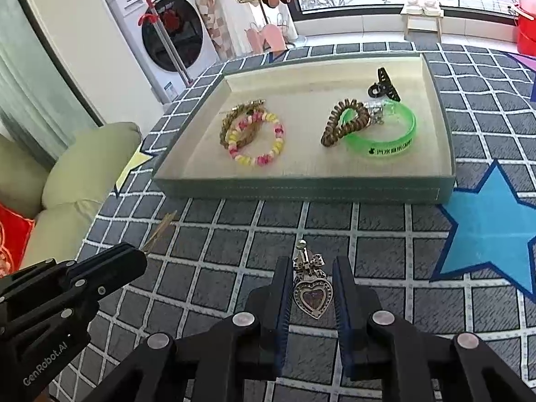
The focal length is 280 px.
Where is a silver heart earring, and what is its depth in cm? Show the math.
Location: (311, 292)
Edge pixels: (312, 317), (313, 253)
Span in pixels = √((313 − 312)² + (317 − 253)²) = 64 px
Physical span ≈ 3.0 cm
Depth = focal length × physical span ÷ span in pixels = 280 × 3.0 ÷ 64 = 13.1 cm
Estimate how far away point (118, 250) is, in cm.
14.9
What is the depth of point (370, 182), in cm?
20.5
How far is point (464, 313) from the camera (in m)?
0.157
